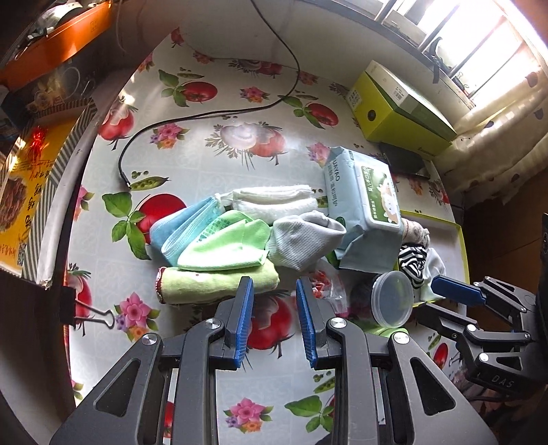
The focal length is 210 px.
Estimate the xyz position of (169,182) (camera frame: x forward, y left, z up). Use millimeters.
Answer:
(245, 134, 62)

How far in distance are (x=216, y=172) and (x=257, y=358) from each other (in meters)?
0.24

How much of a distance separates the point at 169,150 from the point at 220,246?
16.8 centimetres

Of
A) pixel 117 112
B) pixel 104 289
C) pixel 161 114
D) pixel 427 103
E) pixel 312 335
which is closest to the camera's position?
pixel 312 335

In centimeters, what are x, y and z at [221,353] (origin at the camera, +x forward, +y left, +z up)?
(6.8, 1.9, -4.7)

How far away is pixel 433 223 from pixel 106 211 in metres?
0.57

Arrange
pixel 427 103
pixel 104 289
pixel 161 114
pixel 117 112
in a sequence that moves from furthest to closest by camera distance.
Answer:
pixel 427 103 → pixel 161 114 → pixel 117 112 → pixel 104 289

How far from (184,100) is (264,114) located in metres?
0.15

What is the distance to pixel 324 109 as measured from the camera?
0.38 meters

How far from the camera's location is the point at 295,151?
0.32 metres

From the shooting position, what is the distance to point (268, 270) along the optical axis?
19.2 centimetres

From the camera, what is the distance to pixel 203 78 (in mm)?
324

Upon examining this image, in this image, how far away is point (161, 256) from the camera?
21.7 centimetres

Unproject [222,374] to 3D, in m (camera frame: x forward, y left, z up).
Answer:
(0.192, 0.056, -0.163)

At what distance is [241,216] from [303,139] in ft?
0.62

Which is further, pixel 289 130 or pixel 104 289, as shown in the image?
pixel 289 130

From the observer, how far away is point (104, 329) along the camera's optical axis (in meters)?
0.17

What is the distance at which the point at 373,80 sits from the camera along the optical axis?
1.062 feet

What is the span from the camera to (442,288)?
14.3 centimetres

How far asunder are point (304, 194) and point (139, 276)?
0.739 ft

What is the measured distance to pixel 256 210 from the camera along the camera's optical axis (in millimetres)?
242

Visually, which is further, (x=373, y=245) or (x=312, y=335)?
(x=373, y=245)
